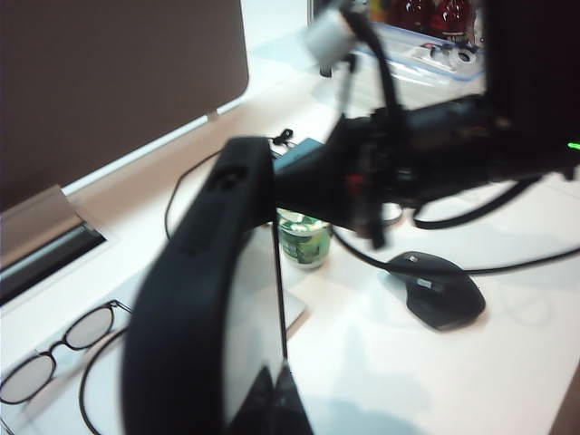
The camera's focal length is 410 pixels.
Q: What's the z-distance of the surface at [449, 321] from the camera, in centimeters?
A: About 47.3 centimeters.
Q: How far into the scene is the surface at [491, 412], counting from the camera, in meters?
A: About 0.412 meters.
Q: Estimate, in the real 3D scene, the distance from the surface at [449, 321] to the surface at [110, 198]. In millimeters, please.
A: About 538 millimeters.
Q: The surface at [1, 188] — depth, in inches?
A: About 22.7 inches.
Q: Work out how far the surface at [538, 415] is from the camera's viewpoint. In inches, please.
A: About 16.0 inches.
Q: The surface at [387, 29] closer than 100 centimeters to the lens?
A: Yep.
